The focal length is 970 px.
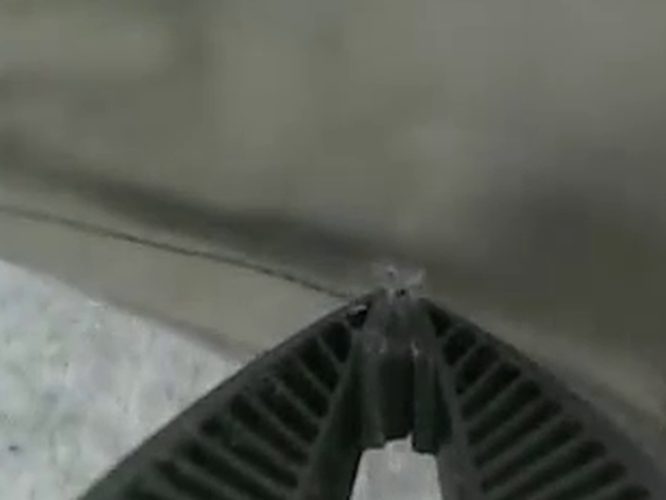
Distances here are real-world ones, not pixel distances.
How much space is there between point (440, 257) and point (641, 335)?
0.04 metres

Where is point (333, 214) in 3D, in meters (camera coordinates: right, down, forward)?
(0.000, -0.007, 0.187)

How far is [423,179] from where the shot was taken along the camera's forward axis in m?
0.19

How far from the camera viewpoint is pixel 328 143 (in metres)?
0.18

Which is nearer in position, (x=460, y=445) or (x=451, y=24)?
(x=460, y=445)

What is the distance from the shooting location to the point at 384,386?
0.12 meters

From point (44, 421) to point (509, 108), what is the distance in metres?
0.10

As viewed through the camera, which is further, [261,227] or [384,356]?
[261,227]

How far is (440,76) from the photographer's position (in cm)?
18.4

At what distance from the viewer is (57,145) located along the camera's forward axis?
18.4 centimetres

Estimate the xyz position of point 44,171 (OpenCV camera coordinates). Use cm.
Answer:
(-5.2, -1.5, 18.5)

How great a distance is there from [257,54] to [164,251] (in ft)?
0.13

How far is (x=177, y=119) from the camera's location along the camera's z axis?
0.603ft

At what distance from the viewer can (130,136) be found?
0.18m

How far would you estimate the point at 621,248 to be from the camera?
7.47 inches

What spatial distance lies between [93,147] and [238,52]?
0.102 feet

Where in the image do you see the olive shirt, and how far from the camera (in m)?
(410, 11), 0.182 m

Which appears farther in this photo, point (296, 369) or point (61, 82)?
point (61, 82)
